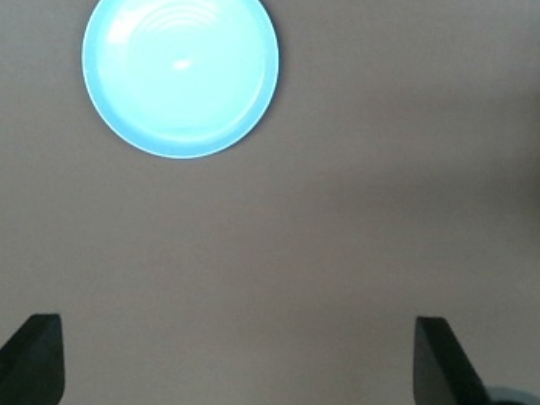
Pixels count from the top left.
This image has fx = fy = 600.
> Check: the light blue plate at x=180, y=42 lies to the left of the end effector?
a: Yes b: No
a
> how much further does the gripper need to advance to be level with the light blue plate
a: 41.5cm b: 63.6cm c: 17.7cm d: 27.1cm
a
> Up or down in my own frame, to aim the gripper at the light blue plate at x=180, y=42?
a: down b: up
b
